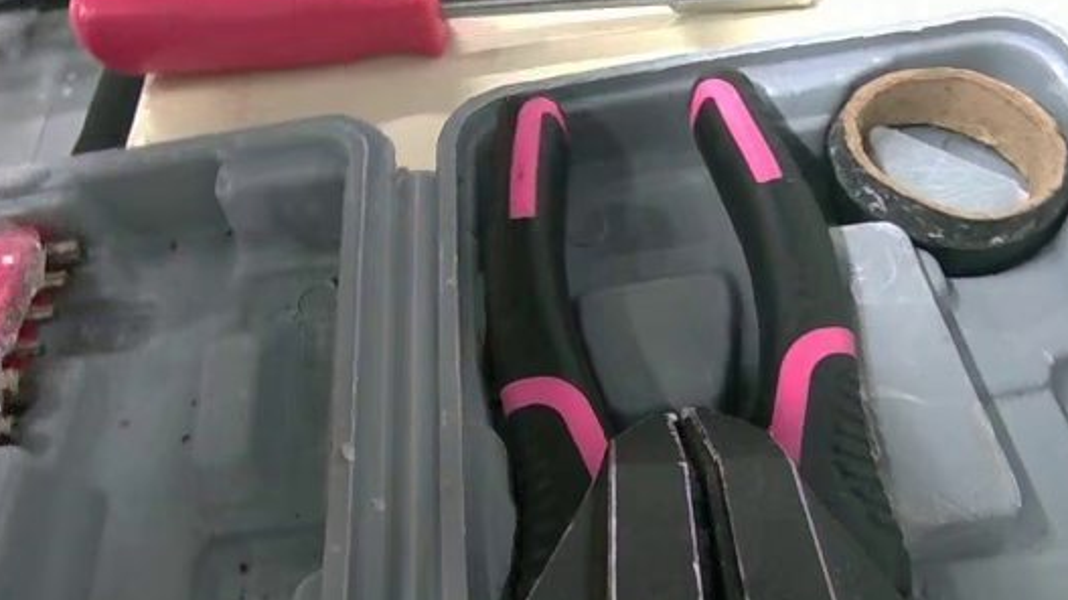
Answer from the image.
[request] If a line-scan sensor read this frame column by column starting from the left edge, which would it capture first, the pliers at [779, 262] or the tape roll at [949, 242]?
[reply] The pliers.
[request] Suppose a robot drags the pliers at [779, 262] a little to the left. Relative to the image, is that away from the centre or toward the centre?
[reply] Toward the centre.
